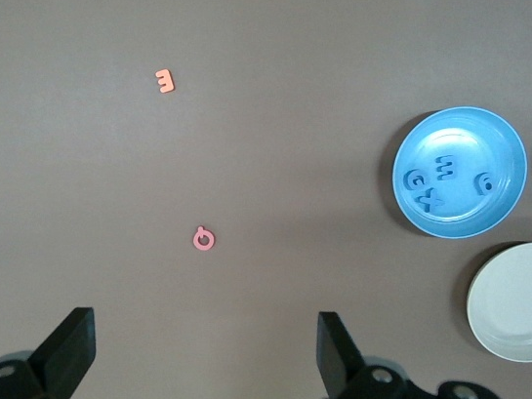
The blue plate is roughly 19.9 centimetres across.
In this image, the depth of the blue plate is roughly 58.1 centimetres.
